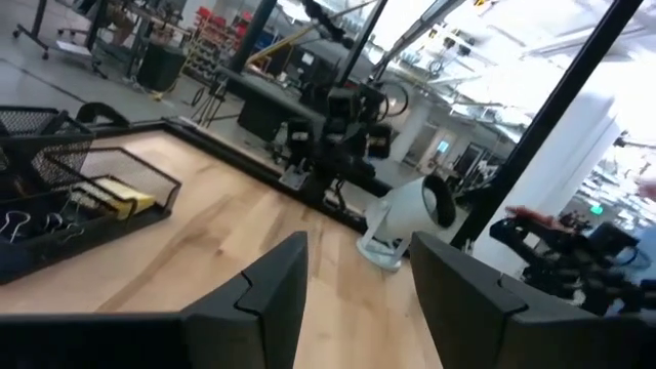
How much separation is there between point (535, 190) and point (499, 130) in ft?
3.175

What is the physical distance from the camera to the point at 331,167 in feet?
1.966

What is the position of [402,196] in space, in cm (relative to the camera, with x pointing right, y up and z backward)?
(12.1, -1.8, -56.0)

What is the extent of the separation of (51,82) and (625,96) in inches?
168.66

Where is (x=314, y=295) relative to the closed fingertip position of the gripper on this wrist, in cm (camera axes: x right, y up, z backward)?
(-2.8, -10.1, -25.3)

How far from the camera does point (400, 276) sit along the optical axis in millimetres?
511

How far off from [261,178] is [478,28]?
377.9cm

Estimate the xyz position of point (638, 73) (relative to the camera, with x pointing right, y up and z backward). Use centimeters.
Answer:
(246.3, 90.1, -263.5)

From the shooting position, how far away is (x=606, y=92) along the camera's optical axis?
8.870 feet

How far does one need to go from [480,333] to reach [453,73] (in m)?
4.048

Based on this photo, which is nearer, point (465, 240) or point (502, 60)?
point (465, 240)

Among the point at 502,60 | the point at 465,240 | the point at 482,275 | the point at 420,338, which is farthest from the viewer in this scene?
the point at 502,60

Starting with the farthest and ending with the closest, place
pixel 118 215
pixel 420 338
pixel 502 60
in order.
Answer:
pixel 502 60 > pixel 420 338 > pixel 118 215

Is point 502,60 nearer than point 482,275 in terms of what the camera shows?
No

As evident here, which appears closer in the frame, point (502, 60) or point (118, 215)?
point (118, 215)

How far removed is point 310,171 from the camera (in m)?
0.617

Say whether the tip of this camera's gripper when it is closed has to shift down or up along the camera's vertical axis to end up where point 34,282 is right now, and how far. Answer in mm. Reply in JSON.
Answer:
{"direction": "down", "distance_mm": 48}

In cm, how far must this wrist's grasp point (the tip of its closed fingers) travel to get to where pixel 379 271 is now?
40.1

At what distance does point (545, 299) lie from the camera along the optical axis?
63mm

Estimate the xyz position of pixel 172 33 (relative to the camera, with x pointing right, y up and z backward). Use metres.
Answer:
(-1.495, 1.444, -3.116)

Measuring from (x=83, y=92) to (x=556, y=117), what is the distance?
275.3 centimetres

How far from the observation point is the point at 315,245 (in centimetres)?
46.6

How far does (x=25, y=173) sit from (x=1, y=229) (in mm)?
62

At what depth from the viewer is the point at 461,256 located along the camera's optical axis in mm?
84

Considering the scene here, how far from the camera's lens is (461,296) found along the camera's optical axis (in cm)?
7.3

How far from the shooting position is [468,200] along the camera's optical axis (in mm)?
674

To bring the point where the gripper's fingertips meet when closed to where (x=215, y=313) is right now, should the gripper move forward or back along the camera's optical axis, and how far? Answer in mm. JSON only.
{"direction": "back", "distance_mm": 52}
